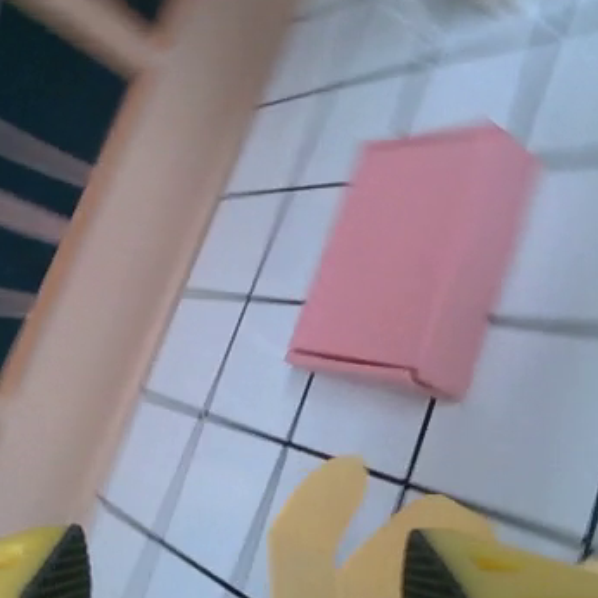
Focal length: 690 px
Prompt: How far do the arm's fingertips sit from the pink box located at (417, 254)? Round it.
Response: 12 in

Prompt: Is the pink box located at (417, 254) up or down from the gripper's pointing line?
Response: down

